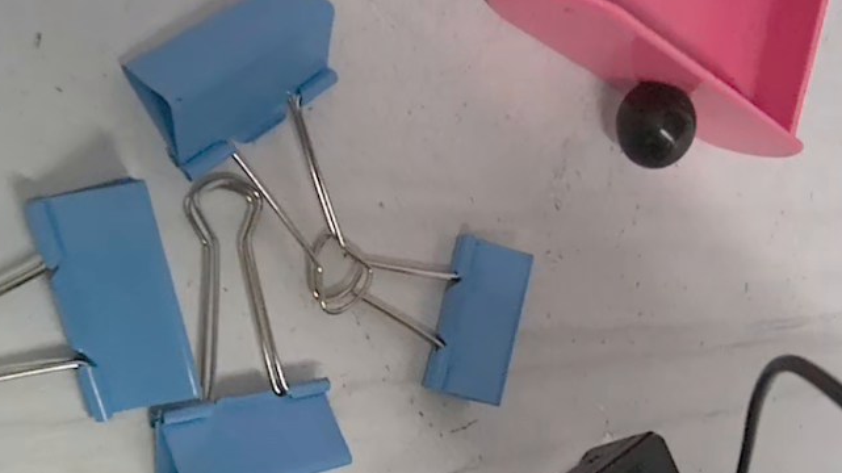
Where along the depth axis is the boxy blue clip located at (222, 79), counting from the camera?
[A] 67.9 inches
[B] 17.2 inches
[C] 8.6 inches
[D] 34.1 inches
-> C
What is the longest measurement of the boxy blue clip located at (222, 79)?
[A] 7.8 inches
[B] 4.0 inches
[C] 2.1 inches
[D] 1.1 inches
-> C
